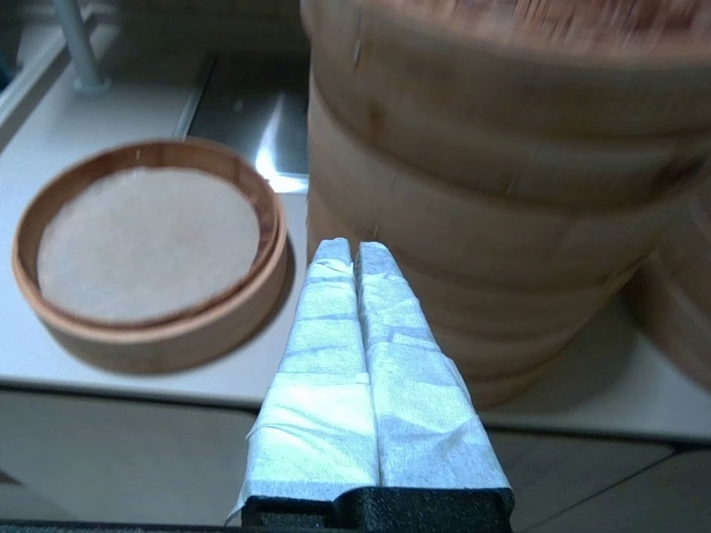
What is the depth value of the point at (8, 315)?
[a] 0.457 m
[b] 0.821 m
a
Report the depth value at the point at (479, 35).
[a] 0.136 m
[b] 0.296 m
[c] 0.438 m
[d] 0.201 m
d
Along the viewing direction, how far away is the point at (211, 175)?
[a] 0.263 m
[b] 0.551 m
b
